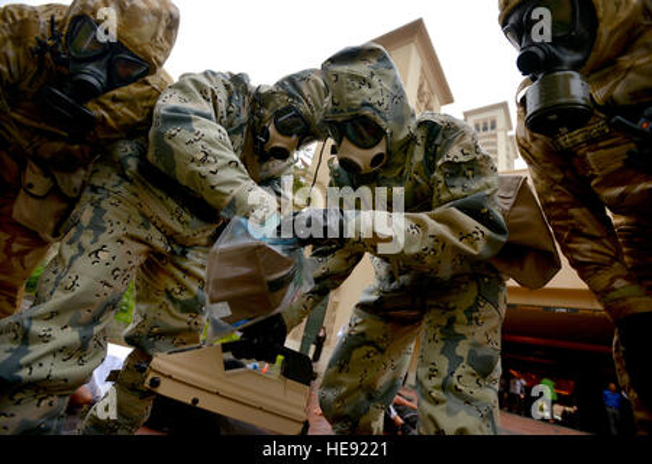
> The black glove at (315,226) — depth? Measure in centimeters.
about 99.0 cm
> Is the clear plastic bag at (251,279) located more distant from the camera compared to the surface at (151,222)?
no
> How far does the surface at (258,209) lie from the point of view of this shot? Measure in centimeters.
about 104.5 cm
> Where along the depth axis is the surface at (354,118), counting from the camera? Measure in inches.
about 52.6 in
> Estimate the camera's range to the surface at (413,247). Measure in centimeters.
about 105.5 cm
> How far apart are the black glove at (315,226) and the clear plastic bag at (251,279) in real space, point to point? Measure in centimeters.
about 20.5 cm
